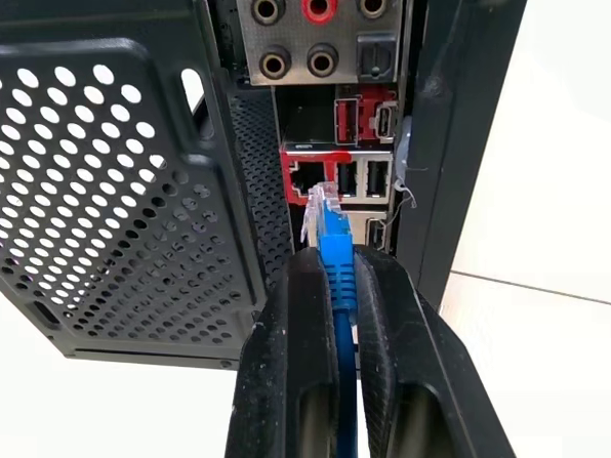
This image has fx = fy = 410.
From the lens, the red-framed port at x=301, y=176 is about 12.8 cm away.
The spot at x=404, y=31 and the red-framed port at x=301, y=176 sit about 5.1 cm from each other.
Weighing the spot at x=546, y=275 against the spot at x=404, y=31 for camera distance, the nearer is the spot at x=404, y=31.
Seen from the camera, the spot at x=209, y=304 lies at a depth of 17.3 cm.
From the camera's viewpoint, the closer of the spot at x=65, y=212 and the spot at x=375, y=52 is the spot at x=375, y=52.
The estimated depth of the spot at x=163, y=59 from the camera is 9.8 cm.
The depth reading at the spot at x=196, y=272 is 15.8 cm.
